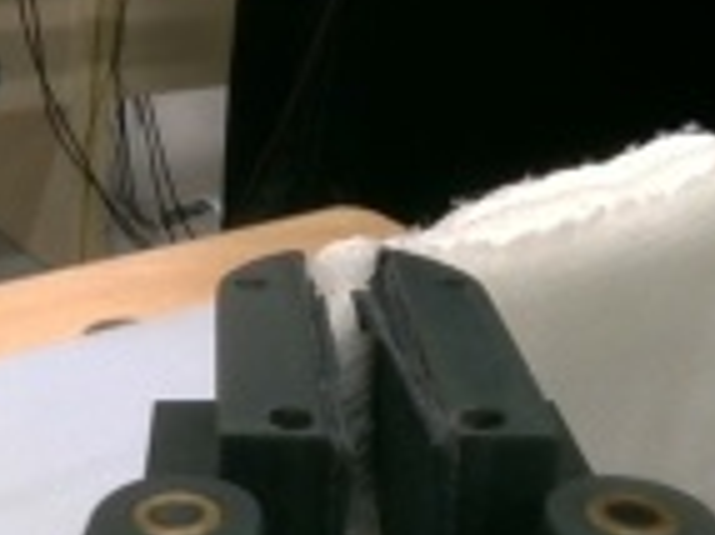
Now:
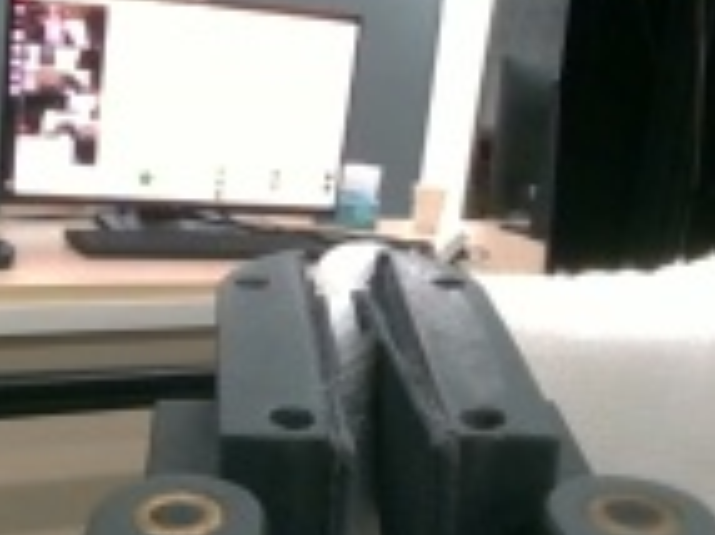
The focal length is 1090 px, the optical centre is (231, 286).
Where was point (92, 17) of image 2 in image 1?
out of view
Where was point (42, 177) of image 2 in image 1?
out of view
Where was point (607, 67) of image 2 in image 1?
out of view
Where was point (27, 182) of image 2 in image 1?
out of view
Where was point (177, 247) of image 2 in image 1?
out of view
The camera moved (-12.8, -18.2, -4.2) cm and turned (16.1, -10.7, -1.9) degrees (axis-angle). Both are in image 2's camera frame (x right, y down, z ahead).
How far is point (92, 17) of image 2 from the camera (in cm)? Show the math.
In image 1: out of view, so can't triangulate
Depth by eye: about 173.5 cm
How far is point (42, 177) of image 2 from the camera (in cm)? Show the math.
In image 1: out of view, so can't triangulate
Depth by eye: about 178.4 cm
